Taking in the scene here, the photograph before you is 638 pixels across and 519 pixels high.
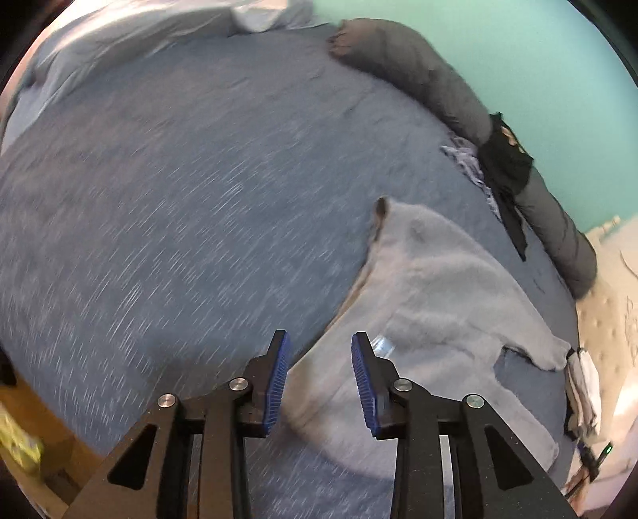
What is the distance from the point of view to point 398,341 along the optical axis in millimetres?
251

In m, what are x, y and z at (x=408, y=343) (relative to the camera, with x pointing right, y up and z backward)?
(0.100, -0.081, -0.255)

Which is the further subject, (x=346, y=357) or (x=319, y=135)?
(x=319, y=135)

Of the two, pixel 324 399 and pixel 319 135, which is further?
pixel 319 135

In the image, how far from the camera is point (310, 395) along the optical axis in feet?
0.646

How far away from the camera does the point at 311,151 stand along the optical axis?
32.2 centimetres

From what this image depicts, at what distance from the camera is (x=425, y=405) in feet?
0.214

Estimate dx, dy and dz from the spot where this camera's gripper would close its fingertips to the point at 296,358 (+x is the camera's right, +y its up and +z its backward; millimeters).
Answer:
(-21, -42, -77)

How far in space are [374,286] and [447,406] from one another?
20.6cm

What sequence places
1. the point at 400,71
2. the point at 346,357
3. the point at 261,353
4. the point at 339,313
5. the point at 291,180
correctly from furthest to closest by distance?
the point at 400,71 → the point at 291,180 → the point at 339,313 → the point at 346,357 → the point at 261,353

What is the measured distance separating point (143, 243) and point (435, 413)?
0.235m

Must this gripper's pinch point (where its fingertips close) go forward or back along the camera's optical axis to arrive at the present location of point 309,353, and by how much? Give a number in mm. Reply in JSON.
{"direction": "forward", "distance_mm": 80}

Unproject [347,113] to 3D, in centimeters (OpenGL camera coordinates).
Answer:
(5.5, 32.3, -42.6)

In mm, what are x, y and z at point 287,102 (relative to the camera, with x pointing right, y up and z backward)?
(-58, 300, -358)

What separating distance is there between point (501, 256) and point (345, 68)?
0.702 m

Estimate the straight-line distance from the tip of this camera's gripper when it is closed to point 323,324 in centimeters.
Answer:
10.4

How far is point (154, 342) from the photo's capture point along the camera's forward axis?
0.506 feet

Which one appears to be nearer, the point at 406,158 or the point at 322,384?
the point at 322,384

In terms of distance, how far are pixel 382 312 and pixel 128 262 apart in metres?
0.255

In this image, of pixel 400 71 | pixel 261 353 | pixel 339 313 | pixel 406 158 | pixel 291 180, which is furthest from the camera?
pixel 400 71

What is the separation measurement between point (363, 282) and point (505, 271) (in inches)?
15.47

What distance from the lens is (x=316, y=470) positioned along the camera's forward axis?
0.570 ft

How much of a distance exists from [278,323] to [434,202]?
37.9cm

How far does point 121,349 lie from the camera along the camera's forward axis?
0.454 feet

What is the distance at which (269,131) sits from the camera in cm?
30.3

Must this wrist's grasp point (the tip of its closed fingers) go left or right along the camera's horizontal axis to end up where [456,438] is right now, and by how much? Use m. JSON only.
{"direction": "right", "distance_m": 0.046}

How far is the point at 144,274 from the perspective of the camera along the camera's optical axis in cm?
16.8
